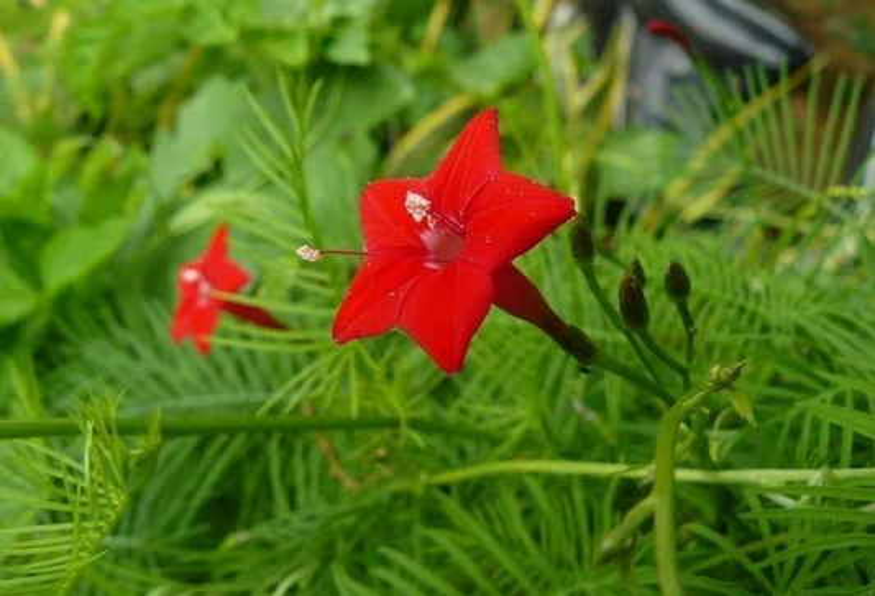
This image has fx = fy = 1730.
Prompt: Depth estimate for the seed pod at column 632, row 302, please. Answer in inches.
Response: That's 5.8 inches.

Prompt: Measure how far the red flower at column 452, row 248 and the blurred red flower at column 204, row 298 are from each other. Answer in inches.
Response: Best guess: 2.6 inches.

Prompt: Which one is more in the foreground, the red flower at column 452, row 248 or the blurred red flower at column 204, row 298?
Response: The red flower sits closer.

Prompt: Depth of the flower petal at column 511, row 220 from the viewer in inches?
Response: Around 5.5 inches.

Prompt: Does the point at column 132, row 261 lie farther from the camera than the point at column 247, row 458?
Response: yes

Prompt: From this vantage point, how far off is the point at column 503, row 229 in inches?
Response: Roughly 5.6 inches from the viewpoint.

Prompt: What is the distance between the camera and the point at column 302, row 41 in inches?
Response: Around 11.1 inches.

